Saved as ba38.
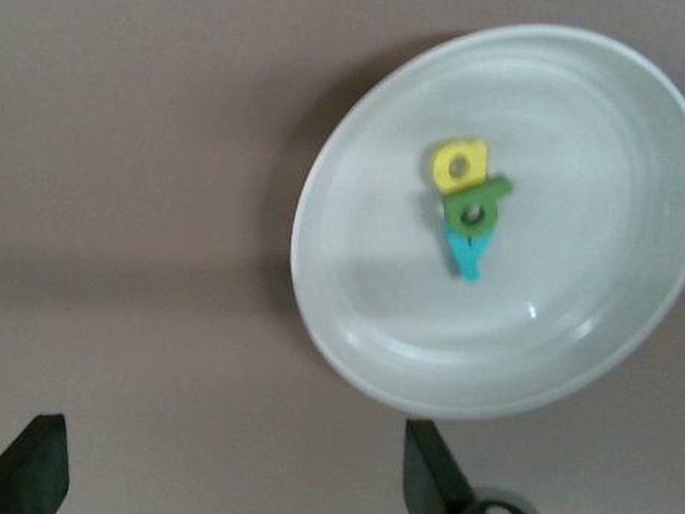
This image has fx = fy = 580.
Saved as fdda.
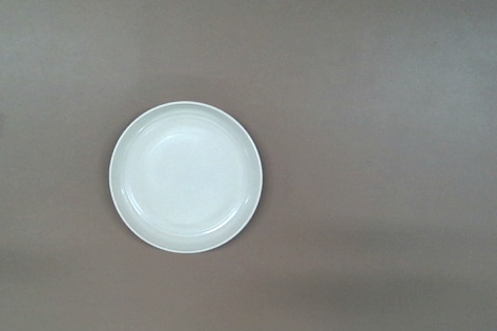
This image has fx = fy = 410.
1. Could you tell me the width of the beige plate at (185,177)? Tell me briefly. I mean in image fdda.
Side to side, the width of the beige plate at (185,177) is about 198mm.
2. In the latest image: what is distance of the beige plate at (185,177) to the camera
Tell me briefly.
Seen from the camera, the beige plate at (185,177) lies at a depth of 548mm.
